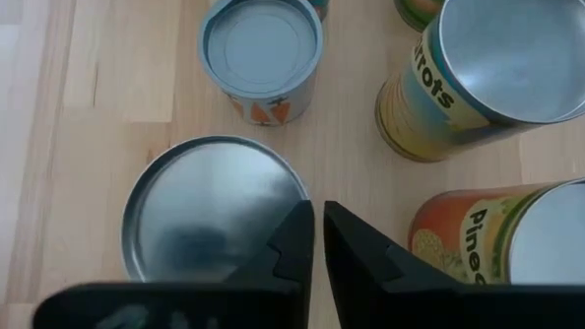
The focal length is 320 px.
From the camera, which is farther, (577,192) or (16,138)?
(16,138)

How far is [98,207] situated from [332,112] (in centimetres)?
19.6

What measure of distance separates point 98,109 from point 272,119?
0.163 m

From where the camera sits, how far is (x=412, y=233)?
206 mm

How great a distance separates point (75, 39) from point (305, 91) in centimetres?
22.8

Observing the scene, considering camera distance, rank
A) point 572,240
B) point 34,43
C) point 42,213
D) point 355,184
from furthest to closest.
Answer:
point 34,43
point 42,213
point 355,184
point 572,240

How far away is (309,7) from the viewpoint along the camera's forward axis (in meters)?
0.164

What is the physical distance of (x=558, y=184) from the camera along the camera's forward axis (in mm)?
120

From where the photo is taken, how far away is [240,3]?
0.559ft

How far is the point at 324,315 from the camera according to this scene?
0.660ft

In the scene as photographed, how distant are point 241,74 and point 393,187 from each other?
12.1 cm

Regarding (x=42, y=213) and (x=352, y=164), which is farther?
(x=42, y=213)

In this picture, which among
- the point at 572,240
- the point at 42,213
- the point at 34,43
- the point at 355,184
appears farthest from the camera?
the point at 34,43

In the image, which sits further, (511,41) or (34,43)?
(34,43)

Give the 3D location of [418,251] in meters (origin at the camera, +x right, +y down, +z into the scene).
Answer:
(0.075, 0.052, 0.192)

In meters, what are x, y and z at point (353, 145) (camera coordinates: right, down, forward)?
(0.041, -0.013, 0.218)

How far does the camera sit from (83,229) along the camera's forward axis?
0.250 metres

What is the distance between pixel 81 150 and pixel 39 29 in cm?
11.9

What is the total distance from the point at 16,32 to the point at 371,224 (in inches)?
13.32

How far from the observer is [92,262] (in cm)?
24.6

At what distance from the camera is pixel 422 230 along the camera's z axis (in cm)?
19.0

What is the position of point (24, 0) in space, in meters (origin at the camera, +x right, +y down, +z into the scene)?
(-0.240, -0.146, 0.280)

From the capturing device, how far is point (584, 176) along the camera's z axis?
0.845 feet
